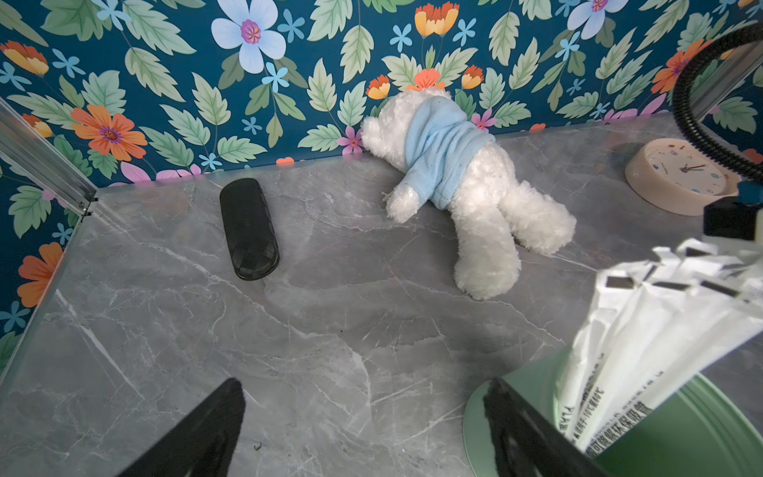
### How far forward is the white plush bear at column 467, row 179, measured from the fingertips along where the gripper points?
About 25.6 centimetres, forward only.

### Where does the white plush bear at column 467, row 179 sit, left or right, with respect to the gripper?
Right.

